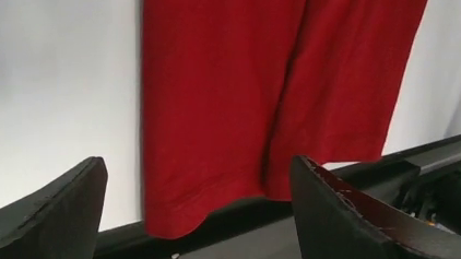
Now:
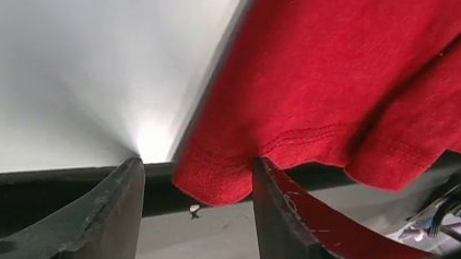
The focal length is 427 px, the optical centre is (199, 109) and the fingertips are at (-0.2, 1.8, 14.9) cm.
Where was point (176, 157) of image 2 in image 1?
[143, 216]
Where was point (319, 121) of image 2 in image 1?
[227, 167]
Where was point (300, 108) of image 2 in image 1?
[207, 161]
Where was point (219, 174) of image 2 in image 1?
[167, 215]
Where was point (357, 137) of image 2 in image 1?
[261, 171]
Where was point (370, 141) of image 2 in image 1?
[272, 170]
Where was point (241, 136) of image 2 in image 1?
[170, 186]
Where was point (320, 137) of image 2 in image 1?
[234, 178]
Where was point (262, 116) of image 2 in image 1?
[180, 171]
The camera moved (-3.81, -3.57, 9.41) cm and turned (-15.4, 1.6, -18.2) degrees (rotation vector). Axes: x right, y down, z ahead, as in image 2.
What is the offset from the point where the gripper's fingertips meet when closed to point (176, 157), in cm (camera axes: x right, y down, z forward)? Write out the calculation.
Match in image 1: (143, 216)
Lens distortion: small
With the camera's turn undone = (143, 216) rotated by (15.4, -1.6, 18.2) degrees = (120, 77)
Disparity in y = 77 - 157 = -80 px
Pixels from centre = 77 - 109 = -32 px
Depth = (focal length × move down - pixels from centre × move ahead) / disparity = (427 × (-3.57) - (-32) × 9.41) / (-80) = (-1524.39 - (-301.12)) / (-80) = -1223.27 / (-80) = 15.3 cm
Right of the camera = (x - centre x) × depth / focal length = (176 - 199) × 15.3 / 427 = -0.8 cm
Down from the camera = (y - centre y) × depth / focal length = (157 - 109) × 15.3 / 427 = 1.7 cm
Offset = (right, down, depth) - fingertips = (-0.8, 1.7, 15.3) - (-0.2, 1.8, 14.9) = (-0.6, -0.1, 0.4) cm
Between the fingers? yes
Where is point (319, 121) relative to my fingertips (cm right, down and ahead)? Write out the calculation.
Match in image 1: (227, 167)
Lens distortion: small
With the camera's turn undone = (227, 167) rotated by (15.4, -1.6, 18.2) degrees = (214, 57)
Disparity in x = 214 - 319 = -105 px
Pixels from centre = 214 - 199 = 15 px
Depth = (focal length × move right - pixels from centre × move ahead) / disparity = (427 × (-3.81) - 15 × 9.41) / (-105) = (-1626.87 - 141.15) / (-105) = -1768.02 / (-105) = 16.8 cm
Right of the camera = (x - centre x) × depth / focal length = (319 - 199) × 16.8 / 427 = 4.7 cm
Down from the camera = (y - centre y) × depth / focal length = (121 - 109) × 16.8 / 427 = 0.5 cm
Offset = (right, down, depth) - fingertips = (4.7, 0.5, 16.8) - (-0.2, 1.8, 14.9) = (4.9, -1.3, 1.9) cm
Between the fingers? no
